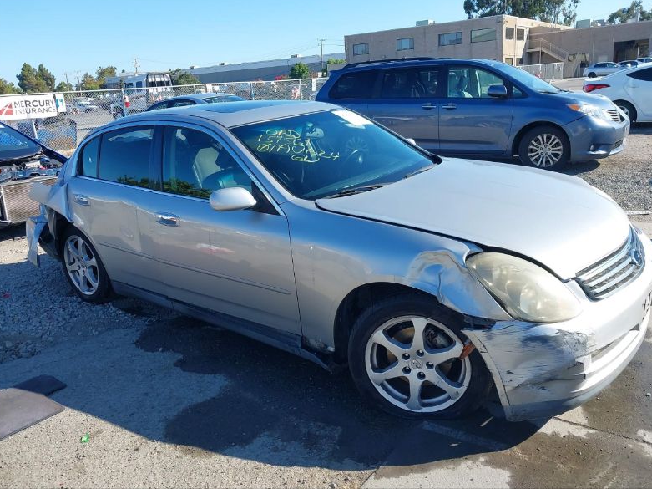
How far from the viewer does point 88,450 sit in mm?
3214

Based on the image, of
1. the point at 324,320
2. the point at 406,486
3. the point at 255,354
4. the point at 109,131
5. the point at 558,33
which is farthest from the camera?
the point at 558,33

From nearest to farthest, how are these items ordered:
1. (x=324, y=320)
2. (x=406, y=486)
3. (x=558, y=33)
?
(x=406, y=486) → (x=324, y=320) → (x=558, y=33)

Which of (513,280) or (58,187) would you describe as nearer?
(513,280)

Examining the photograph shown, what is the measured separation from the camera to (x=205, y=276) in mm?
3972

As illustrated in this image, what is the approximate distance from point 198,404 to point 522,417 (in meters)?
1.87

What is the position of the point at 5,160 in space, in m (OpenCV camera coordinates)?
(-4.40, -1.15, 8.09)

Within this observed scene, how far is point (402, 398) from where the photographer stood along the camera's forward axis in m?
3.23

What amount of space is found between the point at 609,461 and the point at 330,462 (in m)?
1.34

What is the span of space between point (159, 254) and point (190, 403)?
119cm

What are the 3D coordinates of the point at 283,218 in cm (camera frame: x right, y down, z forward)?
(-25, -15, 348)

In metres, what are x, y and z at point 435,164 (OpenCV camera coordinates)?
(0.82, -0.60, 4.40)

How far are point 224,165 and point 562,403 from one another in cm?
249

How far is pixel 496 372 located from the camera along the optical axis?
111 inches

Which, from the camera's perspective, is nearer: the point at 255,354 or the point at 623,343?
the point at 623,343

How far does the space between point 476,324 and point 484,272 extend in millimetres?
249

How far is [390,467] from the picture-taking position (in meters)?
2.89

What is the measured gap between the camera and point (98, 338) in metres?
4.67

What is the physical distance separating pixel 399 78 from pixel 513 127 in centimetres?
209

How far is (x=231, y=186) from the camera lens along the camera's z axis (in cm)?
387

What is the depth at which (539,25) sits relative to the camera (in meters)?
66.6

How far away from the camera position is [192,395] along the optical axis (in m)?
3.68

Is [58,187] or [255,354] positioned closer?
[255,354]
